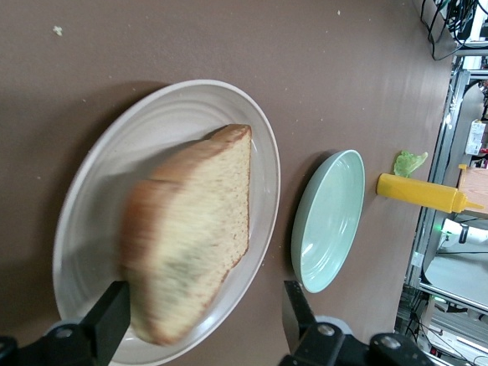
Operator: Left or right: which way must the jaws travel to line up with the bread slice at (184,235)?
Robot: left
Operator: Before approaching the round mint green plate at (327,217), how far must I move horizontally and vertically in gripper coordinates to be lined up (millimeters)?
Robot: 158 to the right and 35 down
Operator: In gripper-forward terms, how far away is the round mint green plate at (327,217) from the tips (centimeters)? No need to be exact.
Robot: 31
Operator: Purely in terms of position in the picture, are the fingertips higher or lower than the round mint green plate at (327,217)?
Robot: lower
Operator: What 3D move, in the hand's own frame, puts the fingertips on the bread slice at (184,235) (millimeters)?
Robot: 13 to the left, 24 up and 19 forward
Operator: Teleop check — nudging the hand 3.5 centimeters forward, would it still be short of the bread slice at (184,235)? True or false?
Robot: false
